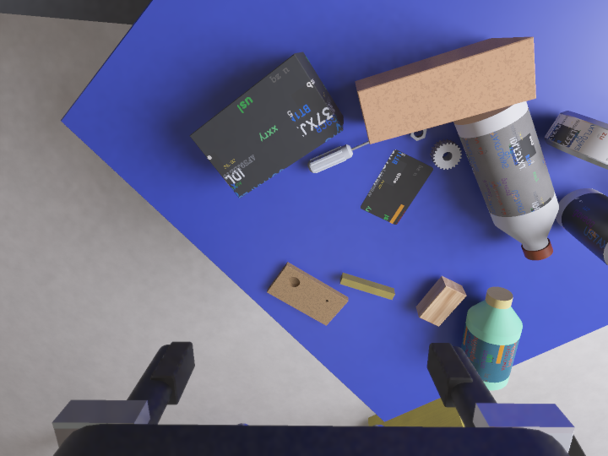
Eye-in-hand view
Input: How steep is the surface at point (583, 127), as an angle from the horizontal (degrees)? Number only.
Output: 56
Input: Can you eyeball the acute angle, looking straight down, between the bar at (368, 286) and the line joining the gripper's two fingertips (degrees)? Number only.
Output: 17
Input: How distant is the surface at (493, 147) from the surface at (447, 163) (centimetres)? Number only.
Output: 6.1
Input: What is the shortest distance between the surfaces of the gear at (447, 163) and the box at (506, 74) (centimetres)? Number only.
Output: 4.2
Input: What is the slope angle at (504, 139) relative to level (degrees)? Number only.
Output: 5
